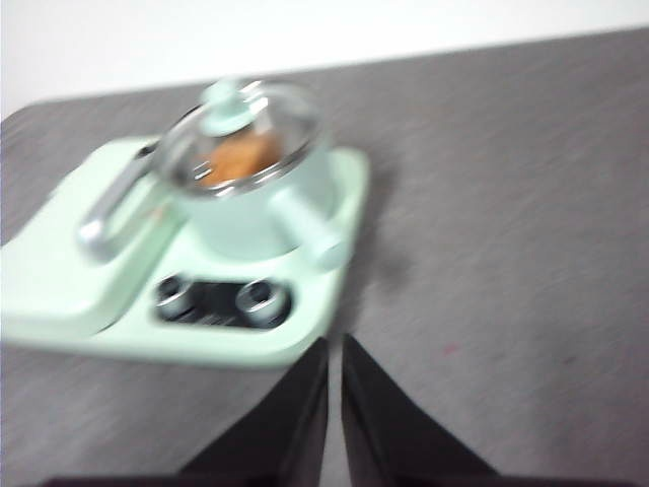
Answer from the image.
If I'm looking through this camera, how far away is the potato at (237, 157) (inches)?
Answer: 15.8 in.
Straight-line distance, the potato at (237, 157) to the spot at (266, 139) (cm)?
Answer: 3.4 cm.
